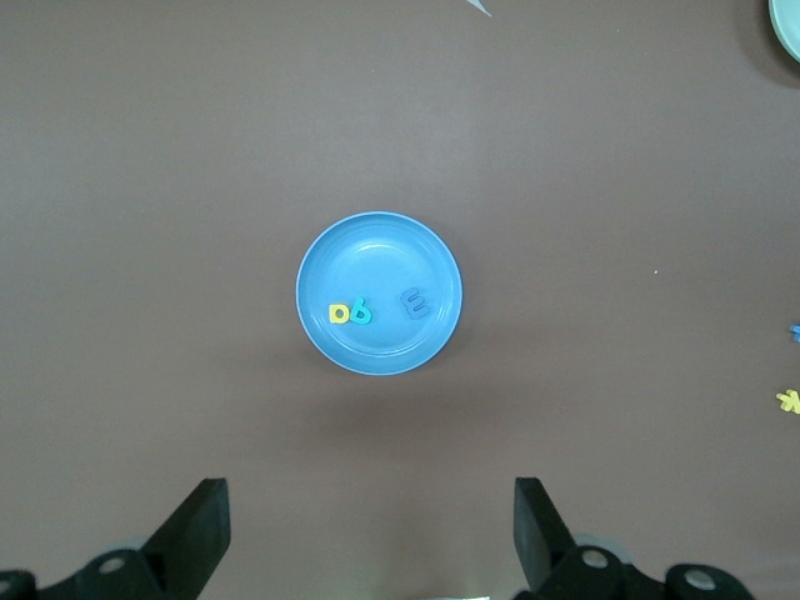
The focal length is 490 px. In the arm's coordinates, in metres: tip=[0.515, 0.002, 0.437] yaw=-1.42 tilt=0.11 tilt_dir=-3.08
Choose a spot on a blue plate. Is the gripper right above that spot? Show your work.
Blue plate: at (379, 280)
Where the gripper would land: (398, 286)
Gap right in the picture ~ -0.023 m
Gap up in the picture ~ 0.008 m
Picture right, in the arm's axes = (cos(yaw), sin(yaw)) = (cos(-1.42), sin(-1.42)) = (0.150, -0.989)
Picture up, in the arm's axes = (-sin(yaw), cos(yaw)) = (0.989, 0.150)
Move = gap right * picture right + gap up * picture up = -0.023 * (0.150, -0.989) + 0.008 * (0.989, 0.150) = (0.004, 0.024) m
Goal = tip + move = (0.515, 0.002) + (0.004, 0.024) = (0.519, 0.026) m
Distance to move = sqrt(0.004**2 + 0.024**2) = 0.024 m
Lined up (within 0.02 m)? 0.024 >= 0.02, so no
